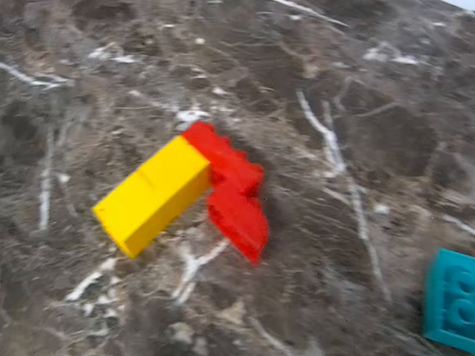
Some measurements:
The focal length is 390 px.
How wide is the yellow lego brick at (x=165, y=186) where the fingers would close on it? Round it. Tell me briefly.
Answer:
My estimate is 0.04 meters.
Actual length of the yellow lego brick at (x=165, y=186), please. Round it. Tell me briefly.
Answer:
About 0.08 meters, I think.
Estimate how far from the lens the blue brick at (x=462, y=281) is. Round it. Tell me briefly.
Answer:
Approximately 0.23 meters.
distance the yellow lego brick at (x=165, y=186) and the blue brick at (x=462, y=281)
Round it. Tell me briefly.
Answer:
Close to 0.19 meters.
